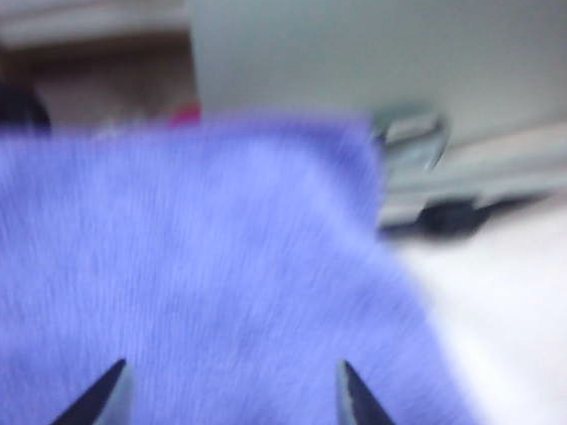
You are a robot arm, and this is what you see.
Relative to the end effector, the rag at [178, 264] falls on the left.
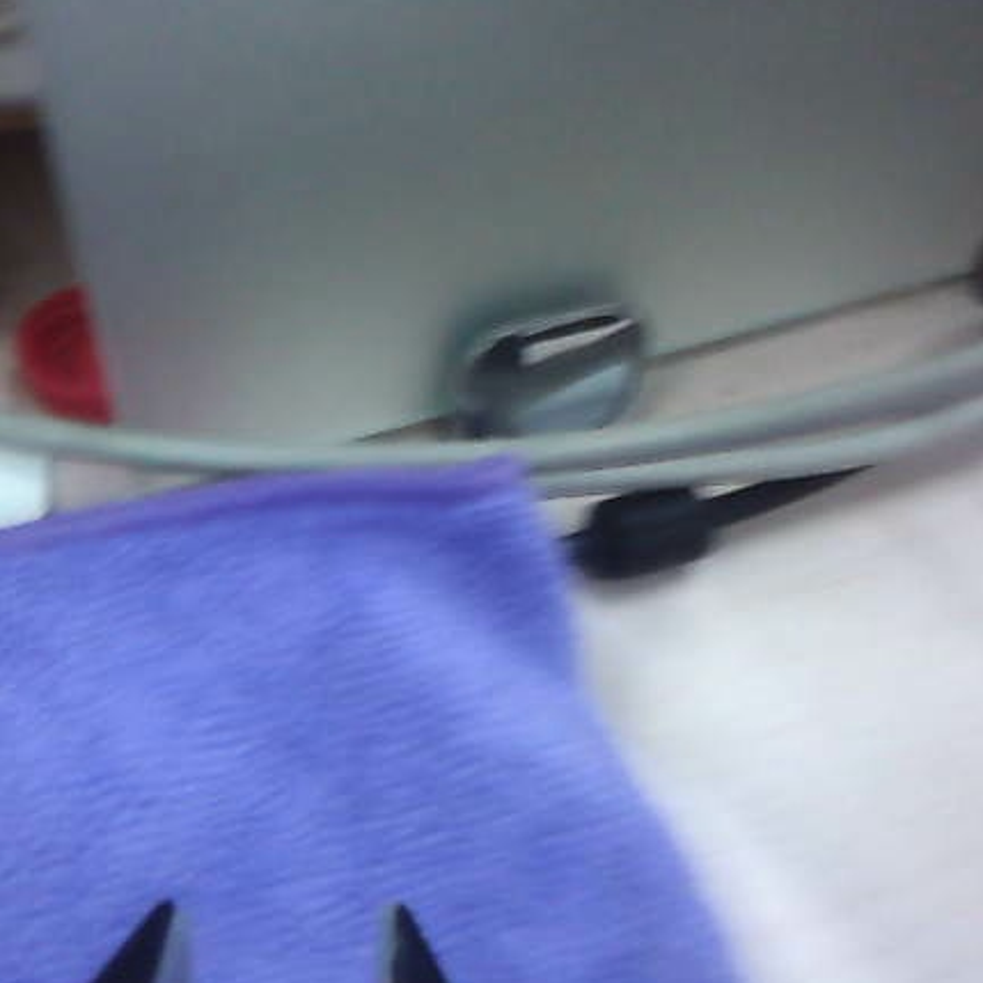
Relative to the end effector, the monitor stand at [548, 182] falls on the right.
